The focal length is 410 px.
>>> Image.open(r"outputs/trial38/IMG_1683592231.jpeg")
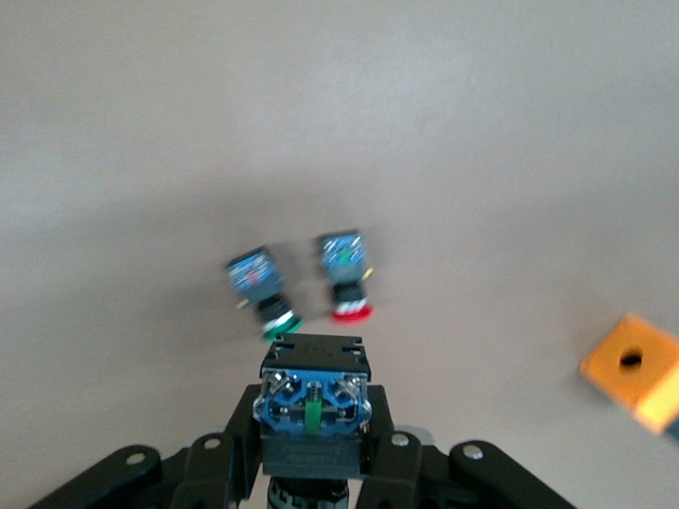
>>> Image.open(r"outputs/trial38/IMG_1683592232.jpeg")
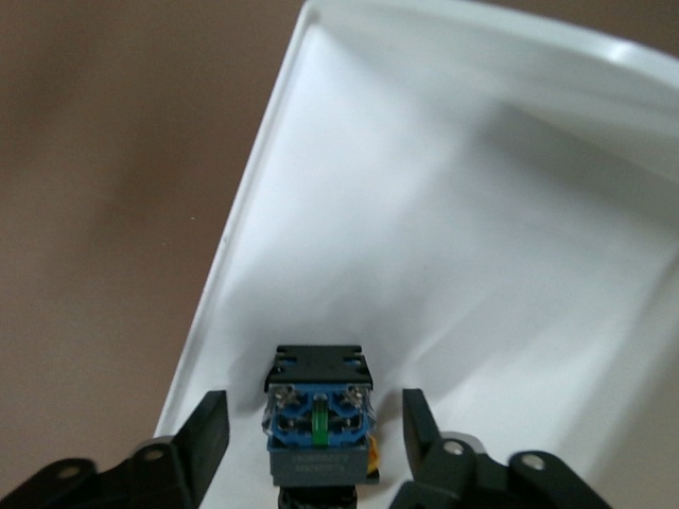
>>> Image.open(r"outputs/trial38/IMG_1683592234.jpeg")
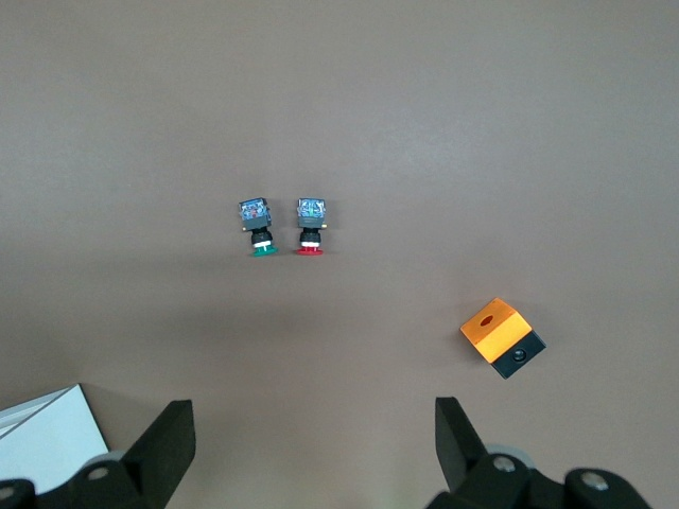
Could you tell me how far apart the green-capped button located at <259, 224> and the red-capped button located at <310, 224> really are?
Approx. 2.8 inches.
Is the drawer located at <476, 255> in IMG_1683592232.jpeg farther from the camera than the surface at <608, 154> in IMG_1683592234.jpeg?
No.
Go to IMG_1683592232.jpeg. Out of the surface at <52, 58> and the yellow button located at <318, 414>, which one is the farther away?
The surface at <52, 58>.
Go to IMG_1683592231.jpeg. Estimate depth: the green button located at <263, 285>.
Approx. 13.8 inches.
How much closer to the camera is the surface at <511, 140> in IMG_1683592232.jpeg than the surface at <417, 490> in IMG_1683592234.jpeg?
20.2 inches.
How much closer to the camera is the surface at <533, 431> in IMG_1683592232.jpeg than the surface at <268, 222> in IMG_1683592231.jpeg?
7.5 inches.
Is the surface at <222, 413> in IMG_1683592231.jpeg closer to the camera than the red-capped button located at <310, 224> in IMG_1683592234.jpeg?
Yes.
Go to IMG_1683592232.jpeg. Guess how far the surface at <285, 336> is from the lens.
Approx. 6.3 inches.
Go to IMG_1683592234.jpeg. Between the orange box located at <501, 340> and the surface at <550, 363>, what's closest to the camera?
The orange box located at <501, 340>.
